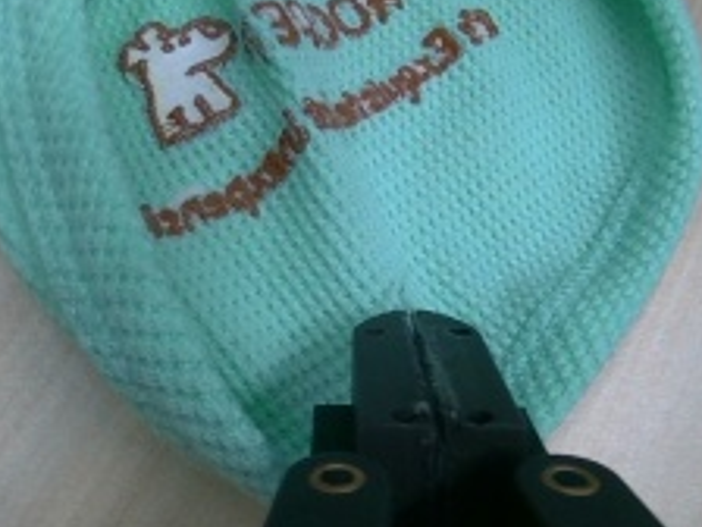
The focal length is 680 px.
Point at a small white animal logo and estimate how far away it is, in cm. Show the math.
Position in the image: (177, 79)
Endpoints: (148, 92), (236, 46)
Span in the image = sqrt((236 - 148)^2 + (92 - 46)^2) = 99 px
Physical span ≈ 1.8 cm
Depth = focal length * physical span / span in the image = 680 * 1.8 / 99 = 12.4 cm
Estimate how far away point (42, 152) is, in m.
0.094
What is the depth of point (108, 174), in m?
0.093
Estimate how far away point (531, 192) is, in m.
0.128
